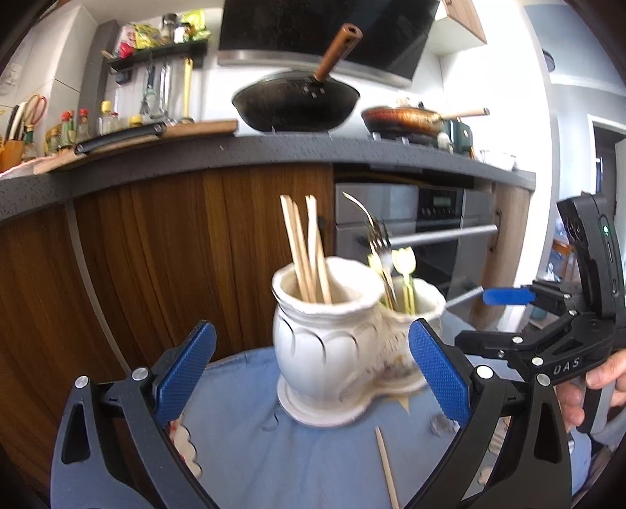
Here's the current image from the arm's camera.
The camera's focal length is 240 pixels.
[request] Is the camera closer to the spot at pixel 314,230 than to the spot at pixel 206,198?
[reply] yep
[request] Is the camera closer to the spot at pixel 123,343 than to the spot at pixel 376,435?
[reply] nope
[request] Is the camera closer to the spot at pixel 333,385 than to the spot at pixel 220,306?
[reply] yep
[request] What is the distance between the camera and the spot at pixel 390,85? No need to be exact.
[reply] roughly 91 cm
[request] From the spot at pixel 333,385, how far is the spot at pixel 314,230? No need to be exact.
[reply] roughly 13 cm
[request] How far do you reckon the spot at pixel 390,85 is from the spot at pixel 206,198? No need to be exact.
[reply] roughly 110 cm
